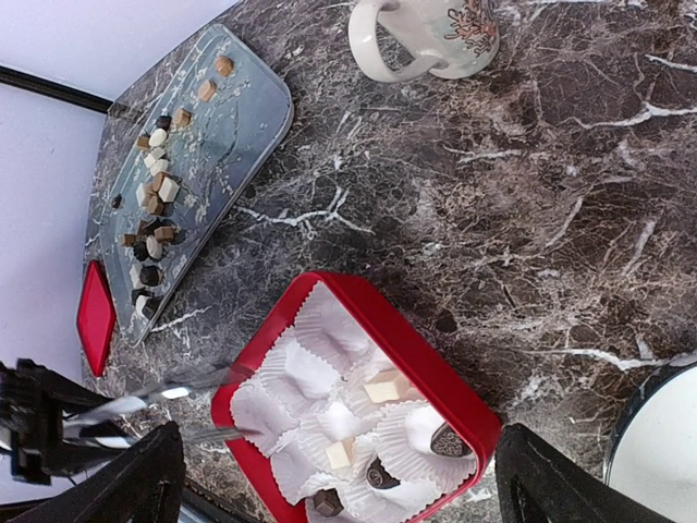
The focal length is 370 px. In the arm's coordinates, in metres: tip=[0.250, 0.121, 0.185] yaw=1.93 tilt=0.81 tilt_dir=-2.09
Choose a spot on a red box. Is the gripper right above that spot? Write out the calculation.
Red box: pixel (468, 414)
Going straight down, the gripper lands at: (482, 366)
Offset right in the picture ≈ 0.000 m
Offset up in the picture ≈ -0.026 m
Picture right, in the arm's axes = (cos(yaw), sin(yaw)) = (cos(1.93), sin(1.93)) = (-0.352, 0.936)
Picture up, in the arm's axes = (-sin(yaw), cos(yaw)) = (-0.936, -0.352)
Move = offset right × picture right + offset up × picture up = 0.000 × (-0.352, 0.936) + (-0.026) × (-0.936, -0.352) = (0.024, 0.009) m
Goal = tip + move = (0.250, 0.121) + (0.024, 0.009) = (0.274, 0.130) m
Distance to move = √(0.024² + 0.009²) = 0.026 m
Lined up (within 0.02 m)? 0.026 ≥ 0.02, so no
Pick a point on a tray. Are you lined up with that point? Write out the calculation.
Tray: pixel (216, 153)
Going straight down, the gripper lands at: (482, 366)
Offset right in the picture ≈ -0.295 m
Offset up in the picture ≈ 0.233 m
Picture right, in the arm's axes = (cos(yaw), sin(yaw)) = (cos(1.93), sin(1.93)) = (-0.352, 0.936)
Picture up, in the arm's axes = (-sin(yaw), cos(yaw)) = (-0.936, -0.352)
Move = offset right × picture right + offset up × picture up = -0.295 × (-0.352, 0.936) + 0.233 × (-0.936, -0.352) = (-0.114, -0.358) m
Goal = tip + move = (0.250, 0.121) + (-0.114, -0.358) = (0.136, -0.237) m
Distance to move = √((-0.114)² + (-0.358)²) = 0.376 m
Lined up (within 0.02 m)? 0.376 ≥ 0.02, so no
